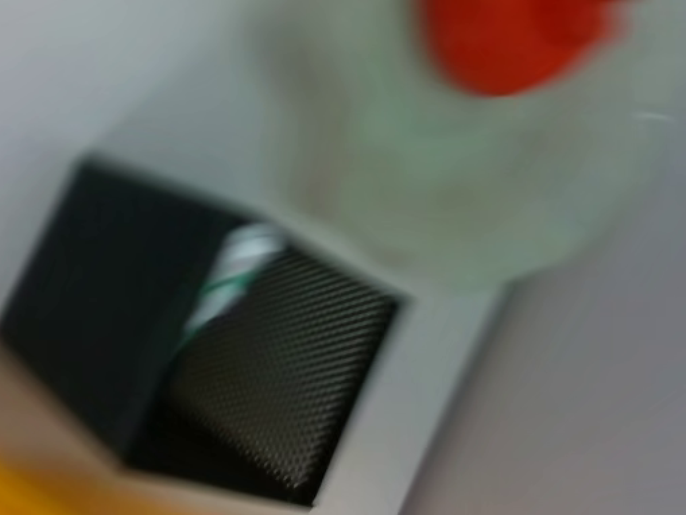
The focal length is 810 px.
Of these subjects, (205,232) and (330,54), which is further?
(330,54)

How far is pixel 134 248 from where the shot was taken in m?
0.24

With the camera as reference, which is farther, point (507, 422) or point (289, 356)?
point (507, 422)

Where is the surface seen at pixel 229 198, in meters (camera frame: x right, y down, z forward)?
(-0.046, -0.024, 0.330)

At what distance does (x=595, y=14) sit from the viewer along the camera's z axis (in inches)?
12.81

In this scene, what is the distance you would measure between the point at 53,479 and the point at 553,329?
261 millimetres

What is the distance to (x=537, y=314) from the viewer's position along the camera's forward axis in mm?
449

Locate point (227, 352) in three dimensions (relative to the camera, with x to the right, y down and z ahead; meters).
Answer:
(-0.041, 0.034, 0.291)

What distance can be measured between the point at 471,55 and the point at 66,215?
0.18 metres

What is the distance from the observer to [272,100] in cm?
33.0

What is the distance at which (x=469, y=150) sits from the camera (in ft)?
1.29

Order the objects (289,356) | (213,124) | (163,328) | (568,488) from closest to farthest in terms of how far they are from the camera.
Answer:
(163,328) < (289,356) < (213,124) < (568,488)

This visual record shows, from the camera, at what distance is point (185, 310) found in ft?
0.70

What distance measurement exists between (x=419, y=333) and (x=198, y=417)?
161mm

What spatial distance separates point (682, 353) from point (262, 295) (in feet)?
0.70

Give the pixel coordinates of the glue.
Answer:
(232, 271)

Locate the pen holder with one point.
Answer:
[235,357]

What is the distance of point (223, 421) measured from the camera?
28.2 centimetres

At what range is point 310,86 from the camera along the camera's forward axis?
0.34m
